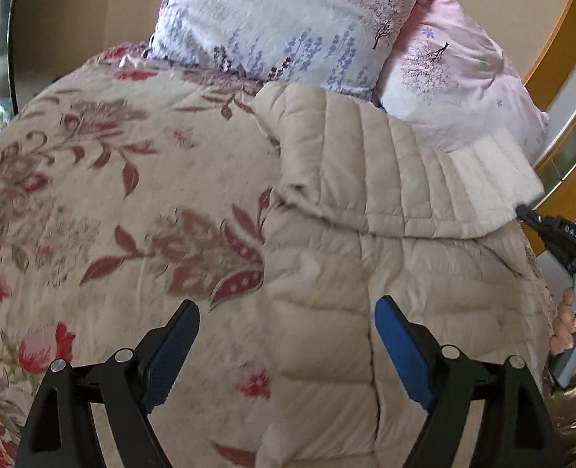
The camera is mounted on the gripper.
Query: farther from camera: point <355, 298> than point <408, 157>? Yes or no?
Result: no
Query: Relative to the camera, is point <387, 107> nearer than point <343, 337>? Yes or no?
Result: no
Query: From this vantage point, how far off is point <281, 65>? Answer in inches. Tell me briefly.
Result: Looking through the camera, point <281, 65> is about 12.7 inches away.
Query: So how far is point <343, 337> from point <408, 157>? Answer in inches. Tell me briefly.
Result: The straight-line distance between point <343, 337> and point <408, 157> is 8.2 inches.
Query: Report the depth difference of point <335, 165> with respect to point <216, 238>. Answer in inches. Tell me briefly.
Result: Behind point <216, 238>, at a greater camera distance, sits point <335, 165>, by 1.5 inches.
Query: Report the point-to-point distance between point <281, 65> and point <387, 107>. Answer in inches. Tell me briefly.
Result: The direct distance between point <281, 65> and point <387, 107> works out to 7.8 inches.
